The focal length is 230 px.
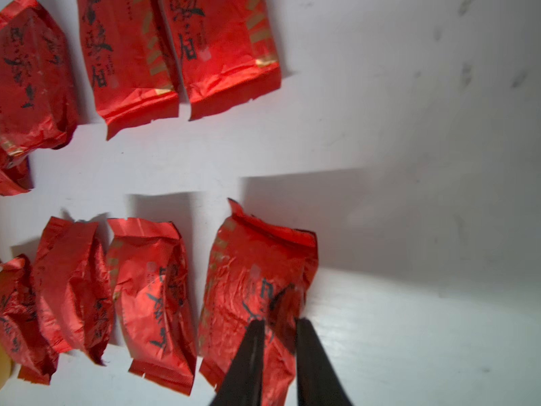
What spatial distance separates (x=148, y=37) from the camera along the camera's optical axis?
0.124m

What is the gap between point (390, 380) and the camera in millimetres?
115

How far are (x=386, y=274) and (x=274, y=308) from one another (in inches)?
2.30

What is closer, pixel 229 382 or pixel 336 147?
pixel 229 382

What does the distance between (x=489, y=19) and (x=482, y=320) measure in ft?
0.381

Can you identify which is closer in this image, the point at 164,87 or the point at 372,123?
the point at 372,123

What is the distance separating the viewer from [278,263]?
0.096m

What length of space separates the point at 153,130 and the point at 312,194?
0.107 m

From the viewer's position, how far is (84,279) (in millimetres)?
165

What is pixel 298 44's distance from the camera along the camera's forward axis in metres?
0.110

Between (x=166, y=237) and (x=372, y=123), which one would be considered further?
(x=166, y=237)

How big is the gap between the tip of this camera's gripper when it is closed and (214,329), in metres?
0.033

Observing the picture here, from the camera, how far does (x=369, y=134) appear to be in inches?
4.09

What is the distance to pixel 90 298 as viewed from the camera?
16.8 centimetres

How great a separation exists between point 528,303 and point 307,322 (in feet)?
0.306

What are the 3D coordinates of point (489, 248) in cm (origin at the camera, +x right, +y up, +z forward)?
(9.3, -1.8, 9.4)

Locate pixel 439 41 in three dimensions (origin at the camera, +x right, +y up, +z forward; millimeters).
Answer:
(70, 62, 91)

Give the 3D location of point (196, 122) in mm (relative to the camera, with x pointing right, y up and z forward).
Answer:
(-43, 44, 134)

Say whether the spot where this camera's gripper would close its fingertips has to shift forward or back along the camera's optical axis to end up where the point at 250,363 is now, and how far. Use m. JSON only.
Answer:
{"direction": "back", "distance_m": 0.026}

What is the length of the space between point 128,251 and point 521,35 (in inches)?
8.29

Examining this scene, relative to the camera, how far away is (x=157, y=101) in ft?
0.421

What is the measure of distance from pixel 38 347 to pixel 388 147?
29.2cm

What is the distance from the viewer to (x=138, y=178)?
15.4cm

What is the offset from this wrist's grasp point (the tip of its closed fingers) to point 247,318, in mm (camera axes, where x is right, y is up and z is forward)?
(-13, 4, 2)

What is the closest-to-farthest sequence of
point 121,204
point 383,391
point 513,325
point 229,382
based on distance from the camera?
point 229,382, point 513,325, point 383,391, point 121,204

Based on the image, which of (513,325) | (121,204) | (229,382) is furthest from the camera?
(121,204)

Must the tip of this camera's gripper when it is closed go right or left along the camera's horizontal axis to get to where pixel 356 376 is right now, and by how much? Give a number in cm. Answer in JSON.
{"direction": "right", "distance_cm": 4.3}
